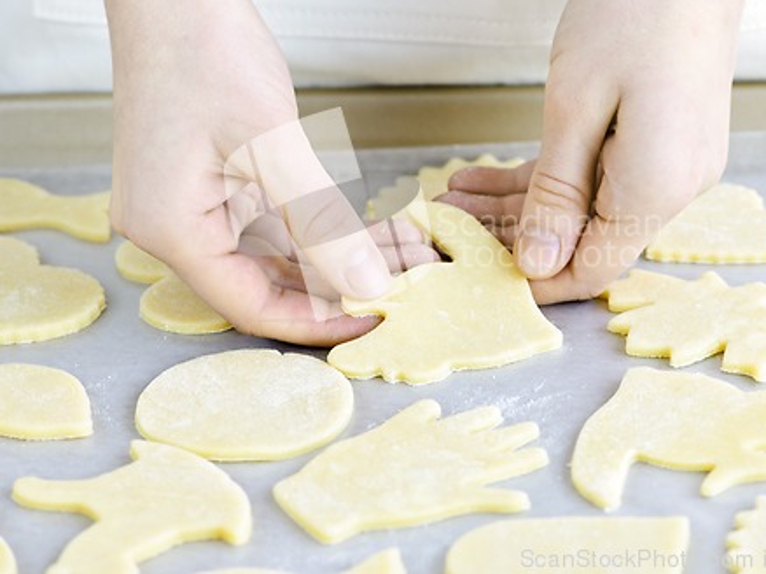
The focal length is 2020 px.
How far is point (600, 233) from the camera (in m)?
0.705
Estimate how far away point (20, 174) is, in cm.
85.2
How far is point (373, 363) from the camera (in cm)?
68.5
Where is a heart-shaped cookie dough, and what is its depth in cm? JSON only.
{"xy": [733, 231], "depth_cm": 78.4}
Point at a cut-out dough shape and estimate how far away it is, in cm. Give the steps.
Position in the image: (410, 471)
Endpoints: (280, 503), (543, 450)
Apparent span = √((543 − 280)² + (503 − 450)²) = 268 px
Real span ≈ 8.3 cm
Depth = focal length × real span / apparent span = 2020 × 8.3 / 268 = 62.6 cm
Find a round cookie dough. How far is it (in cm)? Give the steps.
Position in the image: (247, 405)
Endpoints: (137, 410), (352, 401)
Apparent span = √((352 − 137)² + (410 − 401)²) = 215 px
Real span ≈ 7.0 cm
Depth = focal length × real span / apparent span = 2020 × 7.0 / 215 = 65.8 cm
